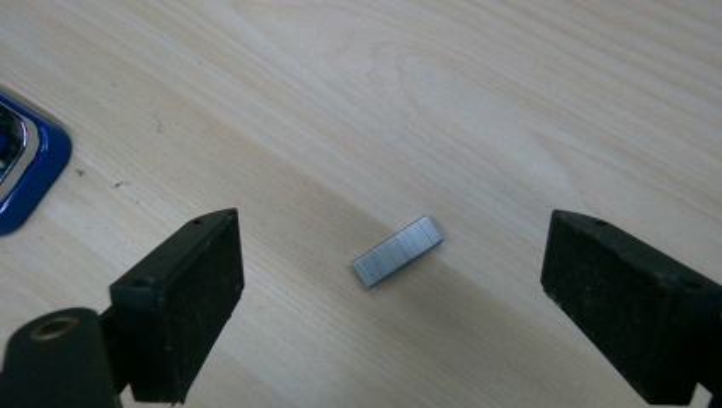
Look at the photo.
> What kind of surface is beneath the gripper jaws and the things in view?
They are above a light surface with a wood-grain pattern.
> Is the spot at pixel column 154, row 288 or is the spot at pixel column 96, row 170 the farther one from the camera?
the spot at pixel column 96, row 170
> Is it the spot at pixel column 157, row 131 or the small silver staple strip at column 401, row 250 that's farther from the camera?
the spot at pixel column 157, row 131
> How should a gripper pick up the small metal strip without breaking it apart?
Grip it gently and evenly by its two long sides.
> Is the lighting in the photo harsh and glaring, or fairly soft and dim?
Fairly soft and dim
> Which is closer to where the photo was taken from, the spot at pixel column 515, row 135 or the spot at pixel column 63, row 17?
the spot at pixel column 515, row 135
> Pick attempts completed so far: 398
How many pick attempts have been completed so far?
398 pick attempts
